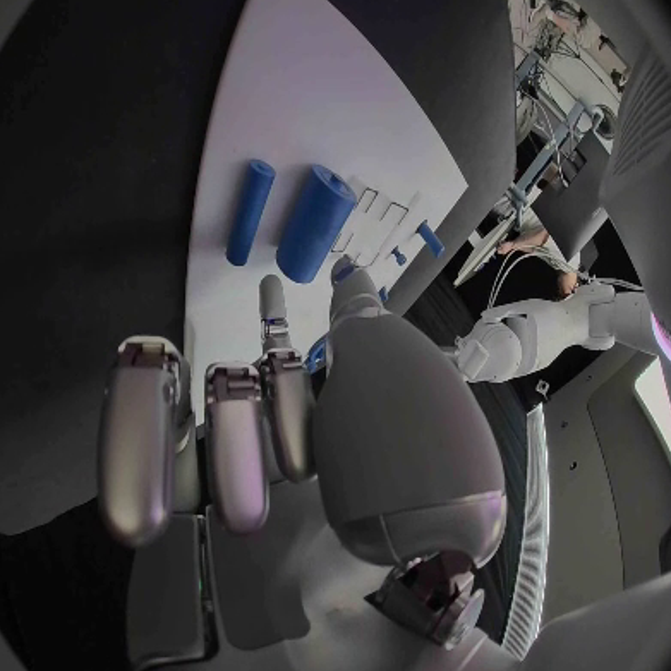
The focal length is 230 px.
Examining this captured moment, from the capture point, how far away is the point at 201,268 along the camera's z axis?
0.417 ft

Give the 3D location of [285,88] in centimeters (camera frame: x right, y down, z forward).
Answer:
(-2.2, -9.3, 8.3)

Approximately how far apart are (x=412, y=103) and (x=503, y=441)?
2333 mm

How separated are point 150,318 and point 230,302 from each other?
0.206ft

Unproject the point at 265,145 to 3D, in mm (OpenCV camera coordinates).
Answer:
(-35, -78, 99)

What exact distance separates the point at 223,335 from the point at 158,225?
110mm

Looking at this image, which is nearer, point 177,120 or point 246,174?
point 177,120

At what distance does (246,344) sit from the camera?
22.8cm

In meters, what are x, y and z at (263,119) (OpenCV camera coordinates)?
(-0.033, -0.083, 0.089)

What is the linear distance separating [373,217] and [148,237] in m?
0.17

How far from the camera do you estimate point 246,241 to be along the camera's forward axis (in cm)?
11.7

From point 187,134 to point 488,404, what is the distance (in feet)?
7.68

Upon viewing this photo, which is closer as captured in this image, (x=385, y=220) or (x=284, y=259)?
(x=284, y=259)

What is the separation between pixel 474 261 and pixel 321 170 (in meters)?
1.89

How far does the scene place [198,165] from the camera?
0.288 ft

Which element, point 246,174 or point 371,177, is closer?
point 246,174

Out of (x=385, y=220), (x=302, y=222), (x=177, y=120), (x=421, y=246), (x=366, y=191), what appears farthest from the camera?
(x=421, y=246)

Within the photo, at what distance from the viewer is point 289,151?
11.1 centimetres

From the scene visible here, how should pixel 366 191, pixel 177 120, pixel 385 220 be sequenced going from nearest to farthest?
pixel 177 120 → pixel 366 191 → pixel 385 220

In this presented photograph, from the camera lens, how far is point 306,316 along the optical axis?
0.939 feet

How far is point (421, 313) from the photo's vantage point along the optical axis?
1983 mm

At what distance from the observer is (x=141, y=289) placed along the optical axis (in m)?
0.11

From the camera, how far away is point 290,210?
0.14 metres
